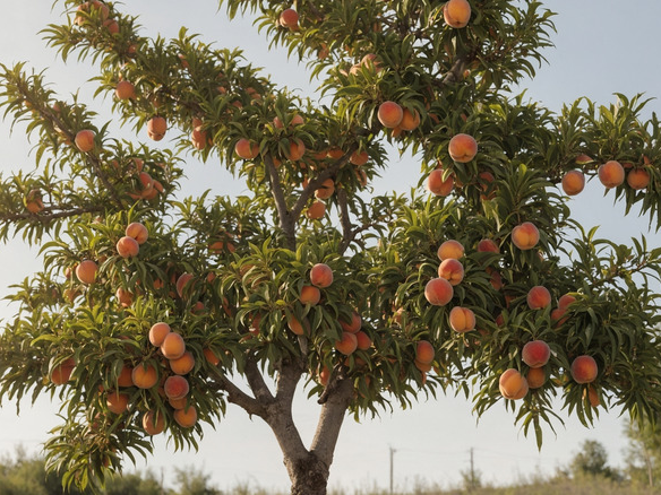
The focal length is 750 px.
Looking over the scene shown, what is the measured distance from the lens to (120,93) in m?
6.63

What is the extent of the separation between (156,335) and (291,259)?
111 cm

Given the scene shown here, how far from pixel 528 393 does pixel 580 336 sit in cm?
51

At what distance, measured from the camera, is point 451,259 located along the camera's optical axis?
4760 mm

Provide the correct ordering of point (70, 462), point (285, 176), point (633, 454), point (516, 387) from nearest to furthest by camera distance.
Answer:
point (516, 387) → point (70, 462) → point (285, 176) → point (633, 454)

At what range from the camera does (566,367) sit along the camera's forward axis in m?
4.63

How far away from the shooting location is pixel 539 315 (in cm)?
474

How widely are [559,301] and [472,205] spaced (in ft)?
3.10

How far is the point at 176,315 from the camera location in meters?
5.30

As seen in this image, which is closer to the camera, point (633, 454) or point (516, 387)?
point (516, 387)

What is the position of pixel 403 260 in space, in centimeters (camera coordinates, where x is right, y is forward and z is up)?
(50, 511, -9)

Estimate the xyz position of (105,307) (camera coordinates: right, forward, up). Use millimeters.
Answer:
(-1812, 6026, -488)

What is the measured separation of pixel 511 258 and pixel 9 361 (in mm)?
3661

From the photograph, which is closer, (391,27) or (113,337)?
(113,337)

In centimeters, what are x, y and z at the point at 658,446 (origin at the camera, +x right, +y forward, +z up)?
(1010, 2308, -616)

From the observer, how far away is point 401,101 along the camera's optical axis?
17.4 feet

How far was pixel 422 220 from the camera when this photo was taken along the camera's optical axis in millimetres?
5119

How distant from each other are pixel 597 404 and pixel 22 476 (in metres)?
15.7

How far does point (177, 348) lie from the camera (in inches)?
184

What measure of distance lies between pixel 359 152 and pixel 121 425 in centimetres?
286

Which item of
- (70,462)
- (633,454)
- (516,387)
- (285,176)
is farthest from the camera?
(633,454)

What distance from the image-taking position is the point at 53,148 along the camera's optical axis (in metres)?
6.86

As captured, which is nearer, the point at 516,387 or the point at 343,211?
the point at 516,387
